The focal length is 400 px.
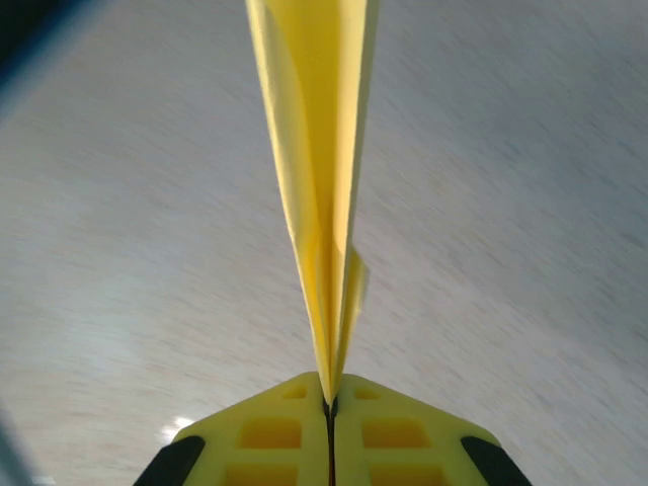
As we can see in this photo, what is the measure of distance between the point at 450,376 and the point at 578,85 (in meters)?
0.259

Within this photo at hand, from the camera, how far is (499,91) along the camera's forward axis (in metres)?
0.341

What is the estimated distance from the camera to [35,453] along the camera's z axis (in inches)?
13.23

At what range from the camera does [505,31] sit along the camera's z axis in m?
0.360

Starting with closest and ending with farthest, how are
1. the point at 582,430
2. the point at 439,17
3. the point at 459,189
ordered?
the point at 582,430 < the point at 459,189 < the point at 439,17

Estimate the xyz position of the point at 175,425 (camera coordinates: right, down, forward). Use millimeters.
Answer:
(-119, 142, 313)

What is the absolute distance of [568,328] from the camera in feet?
0.870

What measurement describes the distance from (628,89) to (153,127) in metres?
0.449

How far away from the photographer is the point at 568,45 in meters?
0.339

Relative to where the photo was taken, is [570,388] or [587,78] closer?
[570,388]

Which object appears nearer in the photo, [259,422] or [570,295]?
[259,422]

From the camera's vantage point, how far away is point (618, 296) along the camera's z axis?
0.264 m

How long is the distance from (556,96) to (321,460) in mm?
365

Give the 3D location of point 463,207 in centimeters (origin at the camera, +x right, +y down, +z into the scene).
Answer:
(10.9, -3.2, 31.4)

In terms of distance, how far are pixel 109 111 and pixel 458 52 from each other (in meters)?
0.393

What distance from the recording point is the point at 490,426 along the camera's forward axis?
258 mm

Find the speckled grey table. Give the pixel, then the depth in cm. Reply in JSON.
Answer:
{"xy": [527, 203], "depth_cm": 30.2}

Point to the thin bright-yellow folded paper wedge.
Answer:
(316, 152)

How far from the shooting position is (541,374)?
260mm
